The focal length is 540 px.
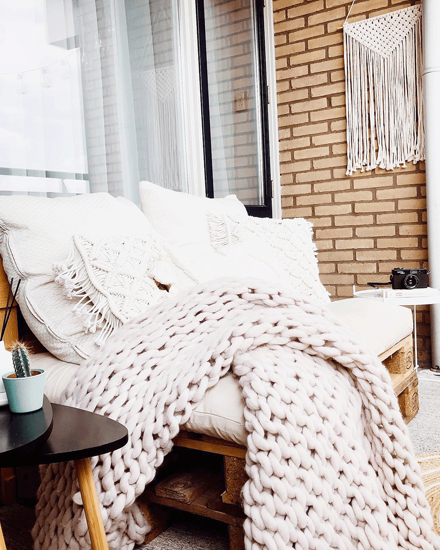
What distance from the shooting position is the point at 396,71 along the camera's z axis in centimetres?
300

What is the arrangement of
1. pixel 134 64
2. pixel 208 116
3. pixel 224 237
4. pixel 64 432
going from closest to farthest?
pixel 64 432 → pixel 224 237 → pixel 134 64 → pixel 208 116

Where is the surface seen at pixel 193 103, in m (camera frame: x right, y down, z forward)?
(-0.13, -0.88, 2.79)

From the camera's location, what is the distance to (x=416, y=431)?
1999 mm

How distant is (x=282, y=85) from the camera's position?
3415mm

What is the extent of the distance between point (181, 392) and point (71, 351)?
0.43m

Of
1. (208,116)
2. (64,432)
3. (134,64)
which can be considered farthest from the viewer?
(208,116)

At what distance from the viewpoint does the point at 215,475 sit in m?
1.37

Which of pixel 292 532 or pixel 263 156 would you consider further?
pixel 263 156

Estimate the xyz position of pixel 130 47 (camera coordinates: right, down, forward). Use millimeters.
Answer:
(-393, -1008, 2416)

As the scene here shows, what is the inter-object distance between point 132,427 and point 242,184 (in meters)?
2.24

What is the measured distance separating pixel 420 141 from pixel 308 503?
2429 mm

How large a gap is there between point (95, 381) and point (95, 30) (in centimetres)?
160

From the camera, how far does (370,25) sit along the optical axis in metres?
3.05

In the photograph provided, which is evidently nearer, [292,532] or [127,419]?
[292,532]

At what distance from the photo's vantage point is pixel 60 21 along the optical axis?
2052mm

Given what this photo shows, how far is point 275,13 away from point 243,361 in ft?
9.60

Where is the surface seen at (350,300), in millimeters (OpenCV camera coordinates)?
(535, 106, 2217)

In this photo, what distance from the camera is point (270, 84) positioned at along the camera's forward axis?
134 inches

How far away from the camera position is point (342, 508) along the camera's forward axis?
3.47 feet

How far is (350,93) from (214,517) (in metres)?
2.62

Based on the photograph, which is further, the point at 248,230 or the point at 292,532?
the point at 248,230

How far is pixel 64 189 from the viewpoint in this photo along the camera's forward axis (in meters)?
2.04
